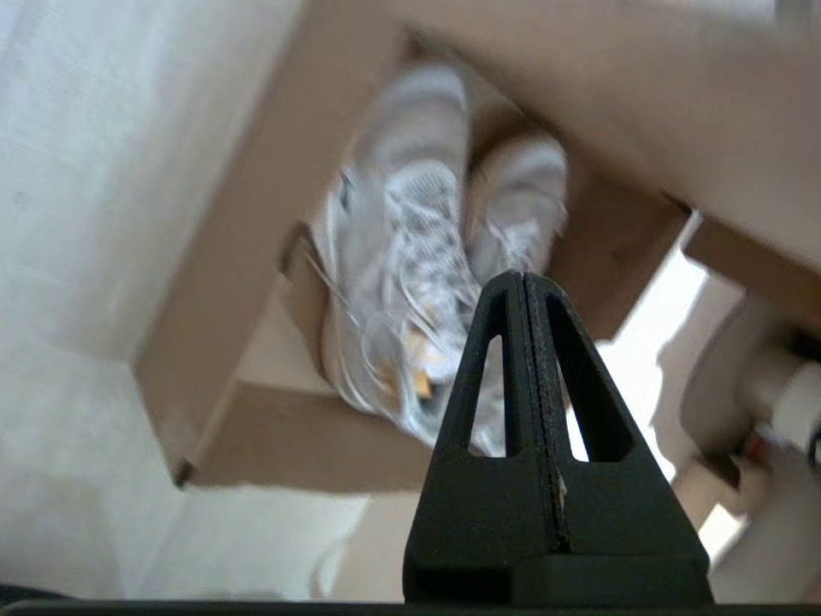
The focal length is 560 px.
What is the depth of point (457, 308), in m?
0.418
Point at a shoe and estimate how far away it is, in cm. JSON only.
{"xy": [406, 289], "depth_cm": 39.4}
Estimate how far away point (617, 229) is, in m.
0.545
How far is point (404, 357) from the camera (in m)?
0.404
